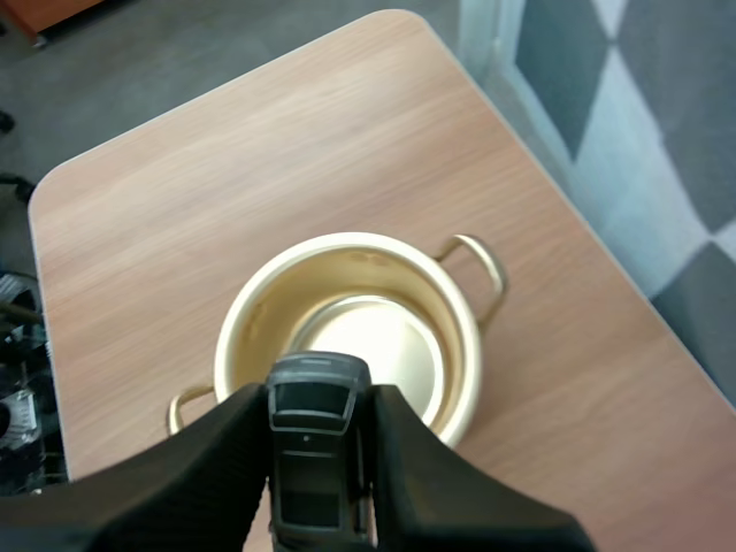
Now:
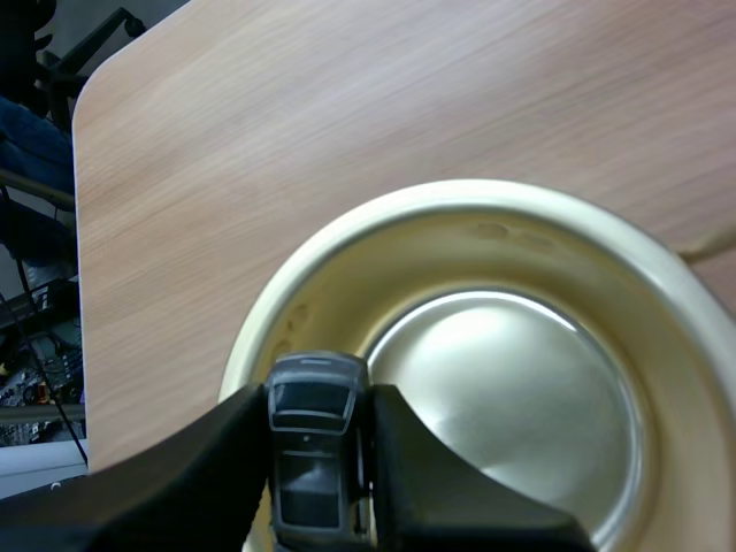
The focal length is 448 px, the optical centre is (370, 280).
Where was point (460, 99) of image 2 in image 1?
[337, 193]
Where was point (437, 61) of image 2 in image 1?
[322, 172]
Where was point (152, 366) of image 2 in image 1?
[126, 382]
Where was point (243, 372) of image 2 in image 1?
[228, 343]
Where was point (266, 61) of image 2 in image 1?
[205, 168]
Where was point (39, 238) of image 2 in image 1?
out of view
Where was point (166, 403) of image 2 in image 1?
[141, 406]
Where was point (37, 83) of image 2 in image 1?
out of view
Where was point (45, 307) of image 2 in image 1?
out of view
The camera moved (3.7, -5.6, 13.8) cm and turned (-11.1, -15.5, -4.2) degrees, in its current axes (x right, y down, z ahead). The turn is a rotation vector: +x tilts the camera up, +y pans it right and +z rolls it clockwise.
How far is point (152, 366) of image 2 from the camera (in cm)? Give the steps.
Same point in image 1: (126, 382)
Lens distortion: small
Without the rotation = (126, 382) rotated by (11.1, 15.5, 4.2) degrees = (266, 276)
Disparity in x = 266 - 152 = 114 px
Pixels from centre = 266 - 370 = -104 px
Depth = (focal length · move right - pixels from centre · move ahead) / disparity = (448 · 3.7 - (-104) · 13.8) / 114 = (1657.6 - (-1435.2)) / 114 = 3092.8 / 114 = 27.1 cm
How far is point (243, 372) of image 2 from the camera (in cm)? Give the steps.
Same point in image 1: (228, 343)
Lens distortion: small
Without the rotation = (228, 343) rotated by (11.1, 15.5, 4.2) degrees = (354, 249)
Disparity in y = 249 - 372 = -123 px
Pixels from centre = 249 - 280 = -31 px
Depth = (focal length · move down - pixels from centre · move ahead) / disparity = (448 · (-5.6) - (-31) · 13.8) / (-123) = (-2508.8 - (-427.8)) / (-123) = -2081 / (-123) = 16.9 cm
